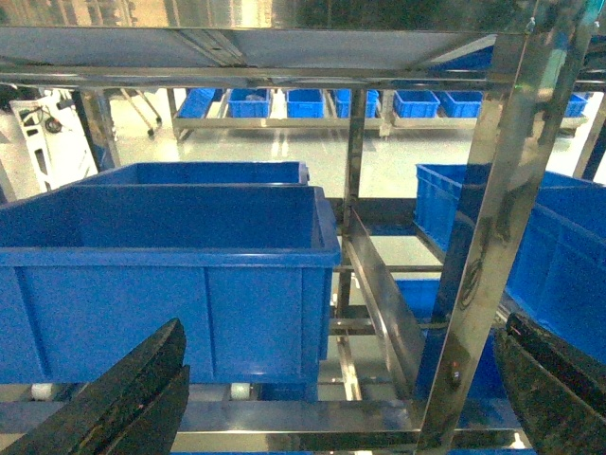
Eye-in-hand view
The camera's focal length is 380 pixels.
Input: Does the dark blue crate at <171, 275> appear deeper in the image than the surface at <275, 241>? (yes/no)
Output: No.
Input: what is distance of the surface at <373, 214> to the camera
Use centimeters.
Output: 106.8 centimeters.
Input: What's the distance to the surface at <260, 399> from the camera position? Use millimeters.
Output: 454 millimeters.
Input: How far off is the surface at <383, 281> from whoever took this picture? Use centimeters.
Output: 66.8 centimeters.
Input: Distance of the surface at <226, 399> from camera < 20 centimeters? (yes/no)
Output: No.
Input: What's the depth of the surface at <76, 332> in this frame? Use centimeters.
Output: 41.8 centimeters.
